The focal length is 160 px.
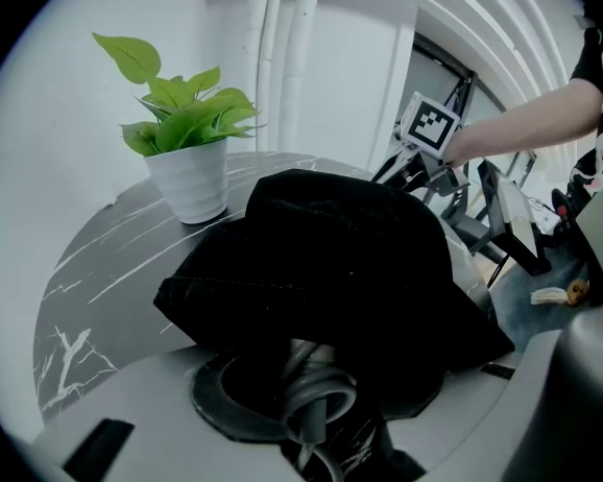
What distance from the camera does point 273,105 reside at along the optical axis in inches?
22.66

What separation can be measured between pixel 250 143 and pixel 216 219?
63.6cm

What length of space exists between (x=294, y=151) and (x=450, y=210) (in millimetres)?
1185

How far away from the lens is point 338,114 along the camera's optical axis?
743 mm

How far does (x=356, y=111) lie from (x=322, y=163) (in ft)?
2.08

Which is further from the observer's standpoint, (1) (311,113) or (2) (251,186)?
(1) (311,113)

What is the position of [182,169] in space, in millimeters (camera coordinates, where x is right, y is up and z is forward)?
(-124, 75, 137)

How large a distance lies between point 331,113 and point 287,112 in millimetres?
298

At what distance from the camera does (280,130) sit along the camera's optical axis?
25.63 inches

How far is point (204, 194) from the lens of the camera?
0.568 feet

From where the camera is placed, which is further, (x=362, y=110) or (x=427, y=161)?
(x=362, y=110)

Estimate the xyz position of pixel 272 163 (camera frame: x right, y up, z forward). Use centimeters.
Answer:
(-8.2, 21.7, 41.8)

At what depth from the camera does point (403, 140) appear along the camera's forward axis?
0.20 m

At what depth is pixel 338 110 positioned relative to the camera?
0.73m

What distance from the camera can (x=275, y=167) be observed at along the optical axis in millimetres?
390

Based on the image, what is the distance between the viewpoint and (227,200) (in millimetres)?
247

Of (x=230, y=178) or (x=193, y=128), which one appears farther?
(x=230, y=178)
